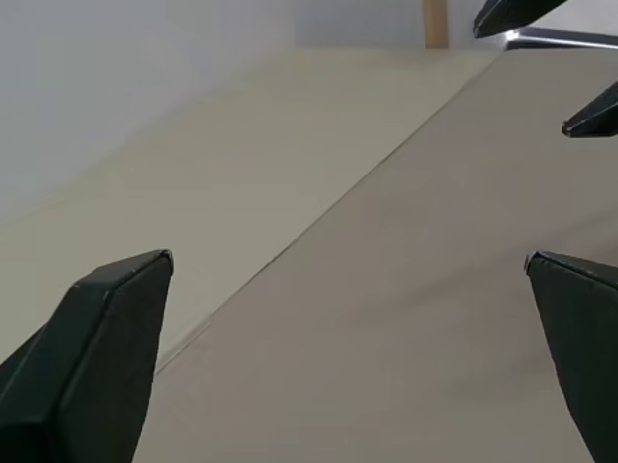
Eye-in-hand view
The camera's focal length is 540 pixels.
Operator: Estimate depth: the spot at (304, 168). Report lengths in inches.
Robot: 20.8
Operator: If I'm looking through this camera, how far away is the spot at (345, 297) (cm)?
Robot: 36.5
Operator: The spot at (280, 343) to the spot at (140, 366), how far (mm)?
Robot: 262
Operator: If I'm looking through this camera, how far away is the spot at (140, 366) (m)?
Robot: 0.083
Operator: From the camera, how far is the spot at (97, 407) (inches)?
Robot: 2.7
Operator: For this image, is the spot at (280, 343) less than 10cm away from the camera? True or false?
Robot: false
